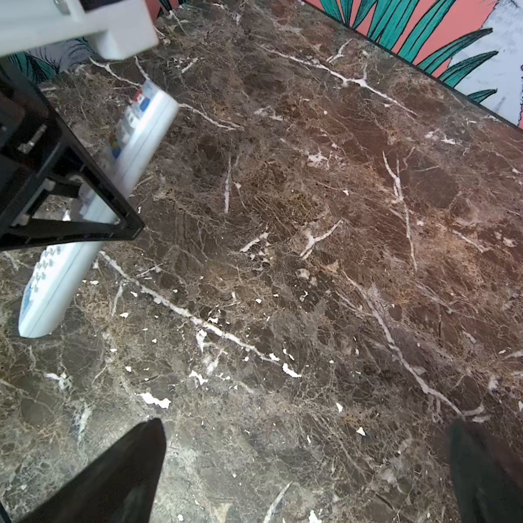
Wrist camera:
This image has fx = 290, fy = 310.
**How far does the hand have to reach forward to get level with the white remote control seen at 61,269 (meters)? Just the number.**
0.116

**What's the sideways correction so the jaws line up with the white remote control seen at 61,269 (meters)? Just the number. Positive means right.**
-0.160

